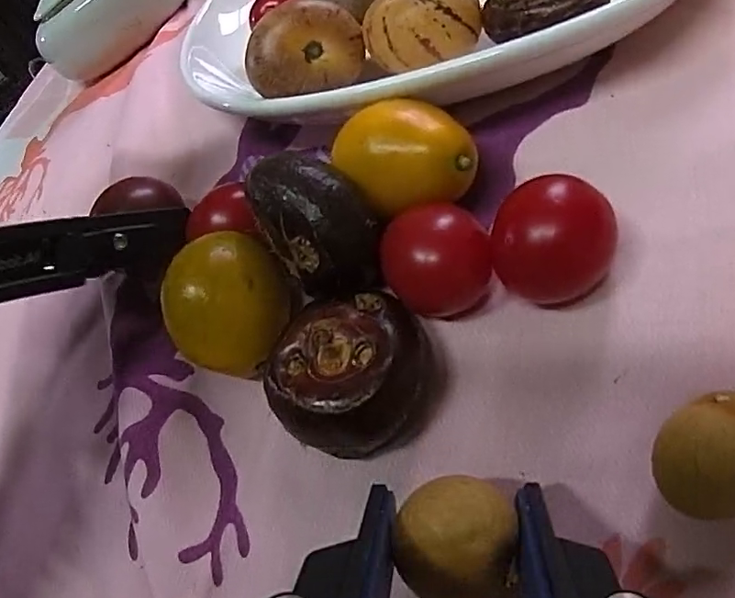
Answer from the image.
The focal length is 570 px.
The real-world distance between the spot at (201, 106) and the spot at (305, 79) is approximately 11 centimeters.
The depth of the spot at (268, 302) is 15 centimeters.
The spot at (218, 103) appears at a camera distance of 20 centimeters.
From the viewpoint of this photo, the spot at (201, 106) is 27 centimeters away.
